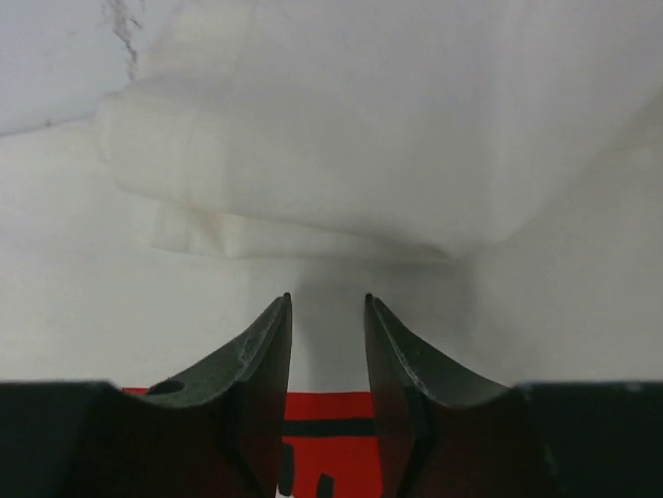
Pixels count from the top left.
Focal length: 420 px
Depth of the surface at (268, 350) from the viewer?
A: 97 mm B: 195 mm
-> A
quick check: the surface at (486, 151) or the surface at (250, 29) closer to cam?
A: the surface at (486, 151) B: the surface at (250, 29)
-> A
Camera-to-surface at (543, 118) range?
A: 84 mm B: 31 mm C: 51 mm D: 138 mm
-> D
